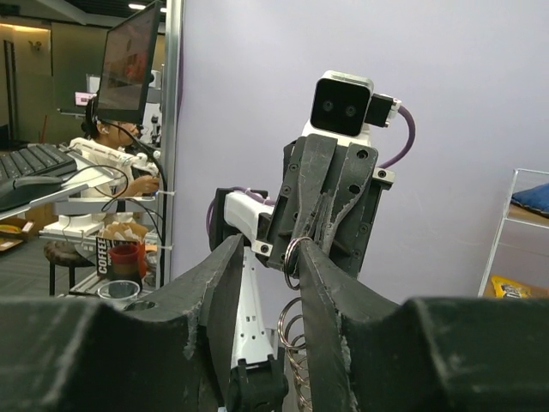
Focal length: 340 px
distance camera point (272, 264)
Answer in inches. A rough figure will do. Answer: 9 inches
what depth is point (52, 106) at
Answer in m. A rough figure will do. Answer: 4.42 metres
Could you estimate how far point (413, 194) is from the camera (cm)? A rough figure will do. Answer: 74 centimetres
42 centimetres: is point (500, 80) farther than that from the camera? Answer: yes
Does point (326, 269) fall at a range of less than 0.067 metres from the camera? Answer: no
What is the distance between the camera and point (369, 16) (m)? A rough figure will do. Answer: 0.66 metres
